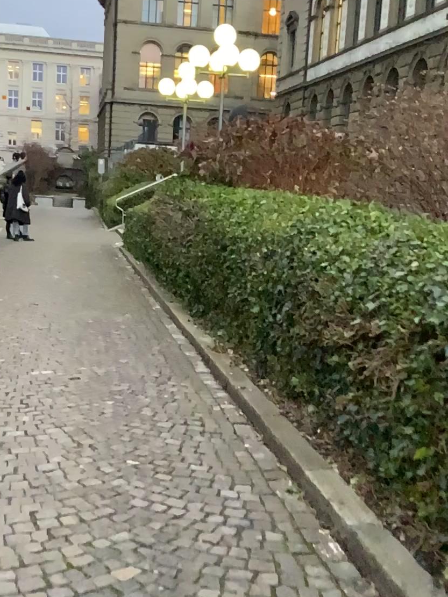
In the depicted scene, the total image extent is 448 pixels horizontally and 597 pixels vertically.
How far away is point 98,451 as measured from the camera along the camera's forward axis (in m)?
4.57

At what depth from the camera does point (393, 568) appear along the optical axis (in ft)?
10.5

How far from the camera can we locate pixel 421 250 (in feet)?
15.0

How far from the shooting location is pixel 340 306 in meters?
4.98

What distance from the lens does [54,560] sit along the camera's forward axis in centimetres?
325

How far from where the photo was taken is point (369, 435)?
4203mm

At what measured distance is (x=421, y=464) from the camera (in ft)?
11.7

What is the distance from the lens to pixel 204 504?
12.9ft

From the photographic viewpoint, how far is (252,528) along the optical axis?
12.1ft
